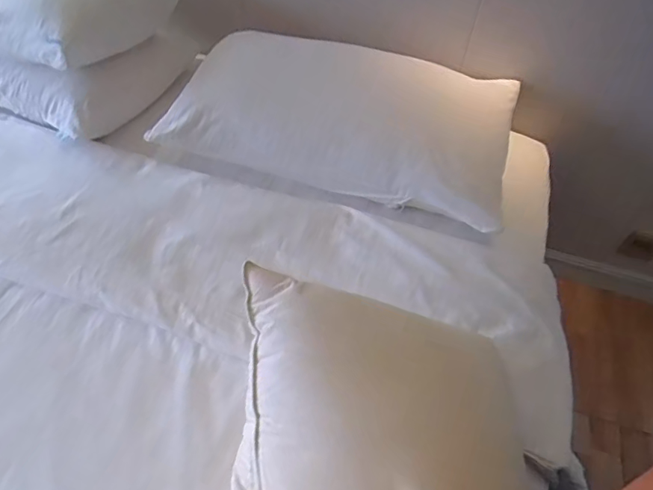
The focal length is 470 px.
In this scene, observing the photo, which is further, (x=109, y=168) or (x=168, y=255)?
(x=109, y=168)

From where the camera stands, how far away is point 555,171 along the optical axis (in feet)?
4.417

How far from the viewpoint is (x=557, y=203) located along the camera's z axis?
4.685 feet

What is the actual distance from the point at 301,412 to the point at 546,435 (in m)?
0.411

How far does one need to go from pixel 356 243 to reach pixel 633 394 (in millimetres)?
1034

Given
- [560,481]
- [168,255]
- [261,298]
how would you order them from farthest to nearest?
[168,255] → [560,481] → [261,298]

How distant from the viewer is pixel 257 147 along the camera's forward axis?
1.011 metres

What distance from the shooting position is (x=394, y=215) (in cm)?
100.4

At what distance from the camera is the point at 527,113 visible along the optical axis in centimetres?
121.5

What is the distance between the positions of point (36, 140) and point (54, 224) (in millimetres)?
281

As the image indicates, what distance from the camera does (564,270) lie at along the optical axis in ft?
5.159

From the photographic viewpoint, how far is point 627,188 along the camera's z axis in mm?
1342

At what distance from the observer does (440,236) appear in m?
0.955

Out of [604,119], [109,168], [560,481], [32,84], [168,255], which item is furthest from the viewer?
[604,119]

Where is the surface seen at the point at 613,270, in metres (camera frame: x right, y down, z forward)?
(0.935, 0.084, 1.525)

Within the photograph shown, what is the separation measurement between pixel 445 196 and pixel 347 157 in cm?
22.5

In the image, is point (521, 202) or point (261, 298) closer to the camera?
point (261, 298)

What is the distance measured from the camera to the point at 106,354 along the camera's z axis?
2.501 ft

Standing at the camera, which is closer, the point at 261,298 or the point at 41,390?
the point at 261,298

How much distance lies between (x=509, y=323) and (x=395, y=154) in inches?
15.85

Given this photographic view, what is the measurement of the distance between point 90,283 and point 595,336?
1454mm

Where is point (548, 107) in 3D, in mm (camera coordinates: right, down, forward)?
(570, -354, 1199)

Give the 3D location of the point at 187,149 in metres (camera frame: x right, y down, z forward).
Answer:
(-0.304, -0.211, 1.025)
